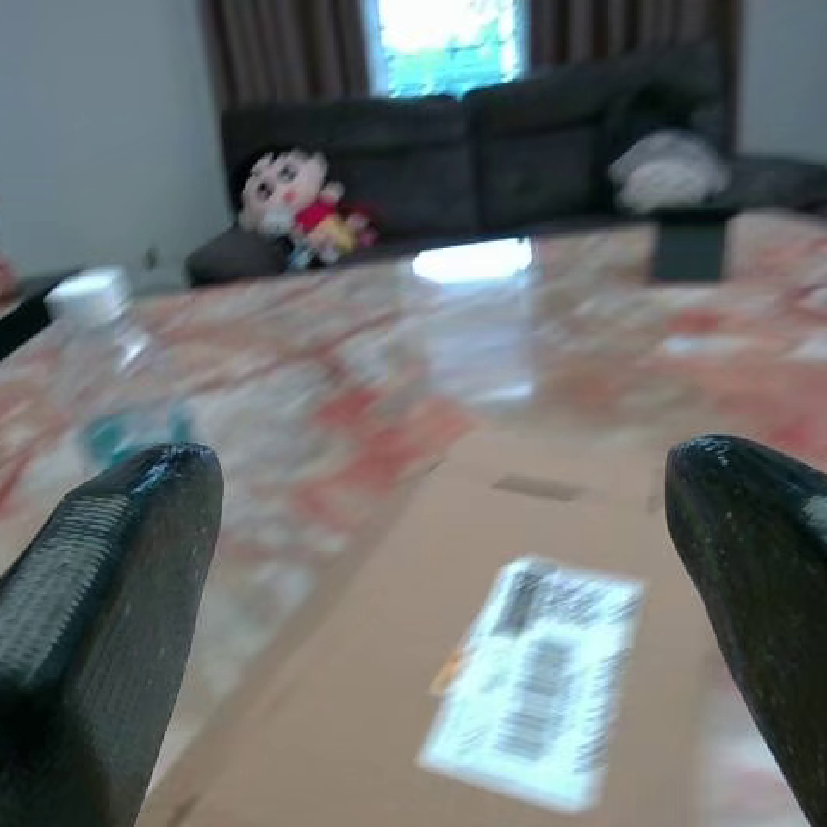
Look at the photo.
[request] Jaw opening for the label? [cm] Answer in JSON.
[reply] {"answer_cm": 5.5}
